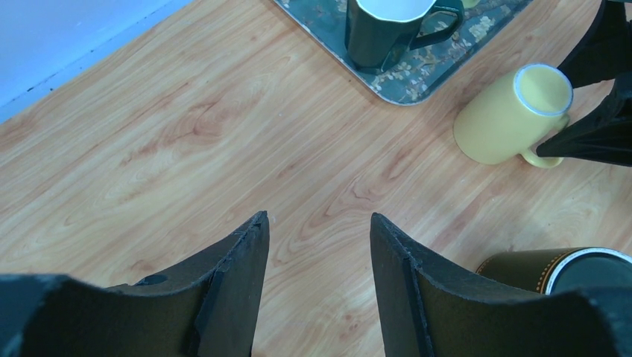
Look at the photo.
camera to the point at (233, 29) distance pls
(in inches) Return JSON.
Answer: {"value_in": 16.2}
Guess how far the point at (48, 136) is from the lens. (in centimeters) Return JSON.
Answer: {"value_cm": 36.5}
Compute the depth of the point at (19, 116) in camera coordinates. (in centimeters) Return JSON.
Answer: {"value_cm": 36.9}
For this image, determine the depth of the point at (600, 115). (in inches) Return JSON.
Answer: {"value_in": 10.3}
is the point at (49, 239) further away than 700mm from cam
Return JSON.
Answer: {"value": false}
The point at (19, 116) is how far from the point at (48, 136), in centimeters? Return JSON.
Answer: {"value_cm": 4.5}
